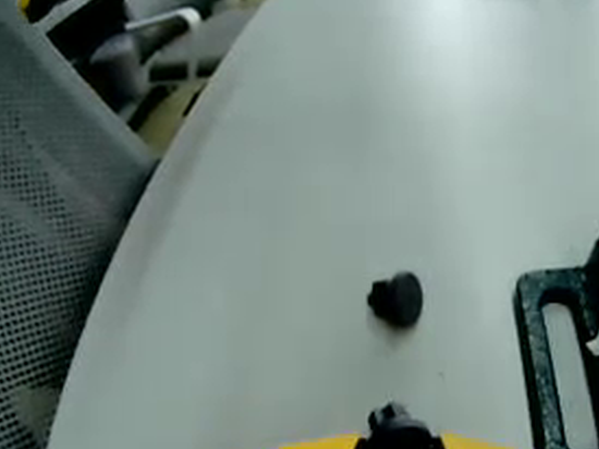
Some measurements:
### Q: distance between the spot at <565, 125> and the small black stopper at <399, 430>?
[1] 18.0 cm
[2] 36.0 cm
[1] 18.0 cm

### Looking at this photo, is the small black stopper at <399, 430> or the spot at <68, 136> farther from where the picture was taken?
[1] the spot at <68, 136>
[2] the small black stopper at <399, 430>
[1] the spot at <68, 136>

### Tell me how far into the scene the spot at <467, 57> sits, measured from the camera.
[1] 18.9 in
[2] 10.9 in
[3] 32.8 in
[2] 10.9 in

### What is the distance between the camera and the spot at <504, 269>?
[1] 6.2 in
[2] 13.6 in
[1] 6.2 in

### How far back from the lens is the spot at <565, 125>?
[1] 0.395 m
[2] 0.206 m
[2] 0.206 m

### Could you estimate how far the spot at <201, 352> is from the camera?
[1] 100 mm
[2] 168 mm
[2] 168 mm

